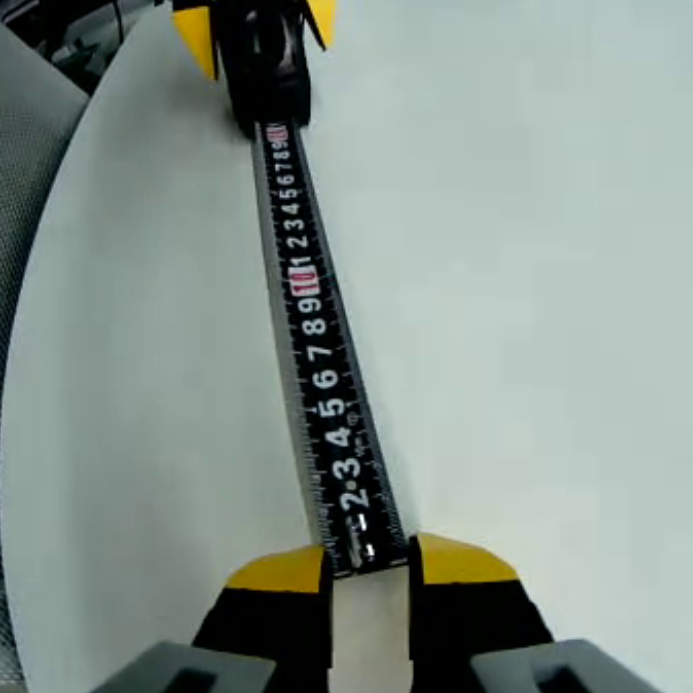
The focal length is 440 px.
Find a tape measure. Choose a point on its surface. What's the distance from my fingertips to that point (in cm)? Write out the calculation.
Where the fingertips would meet: pixel (388, 536), depth ~ 12.5 cm
Tape measure: pixel (334, 434), depth ~ 13.2 cm
Ahead = object depth - fingertip depth = 13.2 - 12.5 = 0.7 cm
Right of the fingertips ~ -1.7 cm
Down from the fingertips ~ -3.2 cm
Straight-line distance = sqrt(ahead**2 + right**2 + down**2) = sqrt(0.7**2 + (-1.7)**2 + (-3.2)**2) = 3.7 cm
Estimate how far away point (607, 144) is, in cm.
21.4
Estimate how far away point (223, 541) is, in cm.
12.9
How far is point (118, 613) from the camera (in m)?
0.114
